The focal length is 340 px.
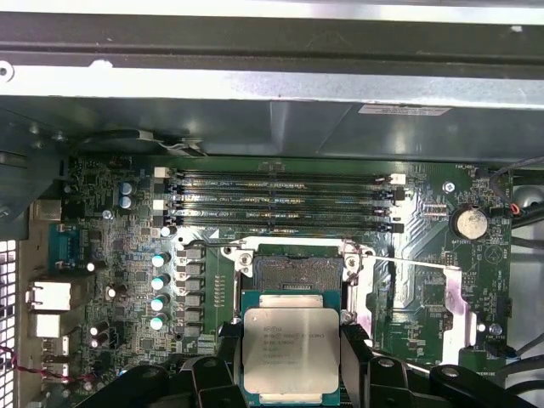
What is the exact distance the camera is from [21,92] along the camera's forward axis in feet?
0.256

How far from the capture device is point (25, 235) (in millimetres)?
198

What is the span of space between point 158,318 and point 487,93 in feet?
0.709

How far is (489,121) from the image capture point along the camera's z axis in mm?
130

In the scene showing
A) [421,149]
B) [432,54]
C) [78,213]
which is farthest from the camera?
[78,213]

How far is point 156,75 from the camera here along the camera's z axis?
0.254 feet

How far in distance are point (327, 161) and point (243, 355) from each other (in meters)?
0.134

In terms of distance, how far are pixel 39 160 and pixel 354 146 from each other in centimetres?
16.8

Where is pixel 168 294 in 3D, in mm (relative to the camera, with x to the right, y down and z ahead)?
(-71, 59, 230)

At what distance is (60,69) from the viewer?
7.8 centimetres

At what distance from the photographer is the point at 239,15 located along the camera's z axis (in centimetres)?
7.6

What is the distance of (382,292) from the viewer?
0.228 meters

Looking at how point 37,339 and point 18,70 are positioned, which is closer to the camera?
point 18,70

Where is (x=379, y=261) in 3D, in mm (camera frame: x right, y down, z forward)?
(73, 36, 228)

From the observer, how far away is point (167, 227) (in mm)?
221

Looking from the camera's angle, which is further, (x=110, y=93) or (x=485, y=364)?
(x=485, y=364)

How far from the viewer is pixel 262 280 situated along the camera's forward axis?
0.737 feet

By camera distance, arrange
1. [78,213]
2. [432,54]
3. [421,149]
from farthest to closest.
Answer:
[78,213], [421,149], [432,54]

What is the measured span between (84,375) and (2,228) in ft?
0.365

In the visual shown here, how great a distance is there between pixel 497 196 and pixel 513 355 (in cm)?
10.1

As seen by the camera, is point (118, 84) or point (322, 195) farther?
point (322, 195)

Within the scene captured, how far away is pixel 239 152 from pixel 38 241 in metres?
0.138

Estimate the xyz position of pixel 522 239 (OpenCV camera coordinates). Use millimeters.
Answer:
(179, 22, 238)
